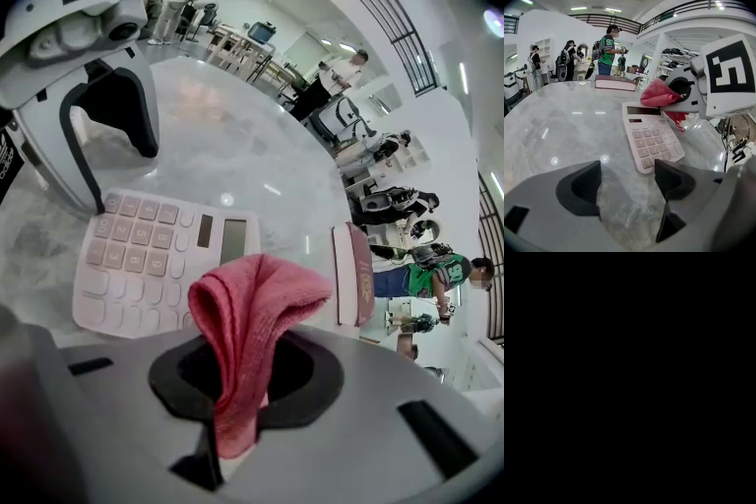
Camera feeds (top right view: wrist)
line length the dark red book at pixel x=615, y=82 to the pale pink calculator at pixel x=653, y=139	34 cm
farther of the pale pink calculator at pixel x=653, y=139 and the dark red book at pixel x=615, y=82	the dark red book
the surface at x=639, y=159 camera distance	11 cm
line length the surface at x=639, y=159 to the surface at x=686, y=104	13 cm
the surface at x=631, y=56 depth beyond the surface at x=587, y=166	389 cm
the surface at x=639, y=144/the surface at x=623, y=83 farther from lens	the surface at x=623, y=83
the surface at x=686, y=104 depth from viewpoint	12 cm
